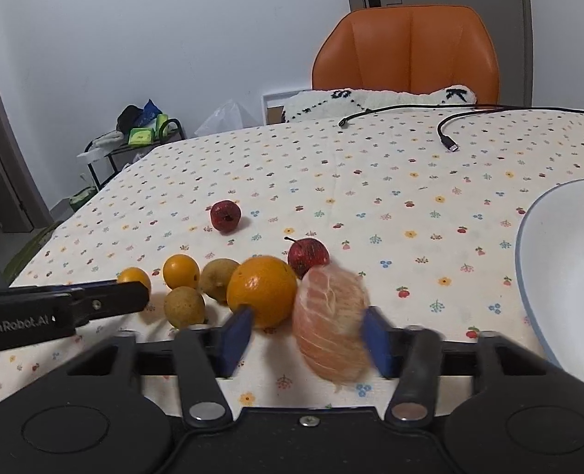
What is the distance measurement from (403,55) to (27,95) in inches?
103.05

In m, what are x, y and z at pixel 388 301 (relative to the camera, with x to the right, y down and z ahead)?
(0.053, 0.036, 0.184)

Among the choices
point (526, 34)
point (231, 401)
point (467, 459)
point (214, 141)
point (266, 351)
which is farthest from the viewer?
point (526, 34)

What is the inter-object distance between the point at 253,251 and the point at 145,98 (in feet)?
6.307

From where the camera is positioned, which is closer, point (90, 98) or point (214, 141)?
point (214, 141)

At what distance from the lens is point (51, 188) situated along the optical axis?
2.281 m

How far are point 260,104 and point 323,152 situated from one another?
1.458m

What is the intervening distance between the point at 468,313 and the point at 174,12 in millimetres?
1900

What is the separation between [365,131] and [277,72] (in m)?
1.370

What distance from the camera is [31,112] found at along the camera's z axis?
195.0 cm

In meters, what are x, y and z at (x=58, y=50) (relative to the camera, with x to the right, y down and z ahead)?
(-1.560, -1.209, 1.632)

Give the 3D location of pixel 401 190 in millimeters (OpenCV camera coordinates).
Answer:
(90, -39, 275)

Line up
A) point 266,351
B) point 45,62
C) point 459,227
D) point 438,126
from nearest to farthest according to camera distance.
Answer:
point 266,351
point 459,227
point 438,126
point 45,62

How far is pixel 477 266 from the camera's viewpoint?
189 millimetres

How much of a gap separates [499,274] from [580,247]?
0.058m

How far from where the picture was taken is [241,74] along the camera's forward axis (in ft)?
5.291

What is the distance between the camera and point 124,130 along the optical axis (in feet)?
5.614

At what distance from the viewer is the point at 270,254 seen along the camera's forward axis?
0.241 metres

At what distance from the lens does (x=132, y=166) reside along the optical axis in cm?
47.4

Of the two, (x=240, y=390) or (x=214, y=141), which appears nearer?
(x=240, y=390)

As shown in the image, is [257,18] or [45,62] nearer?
[257,18]

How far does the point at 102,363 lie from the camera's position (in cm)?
7.7

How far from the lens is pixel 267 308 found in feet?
0.564
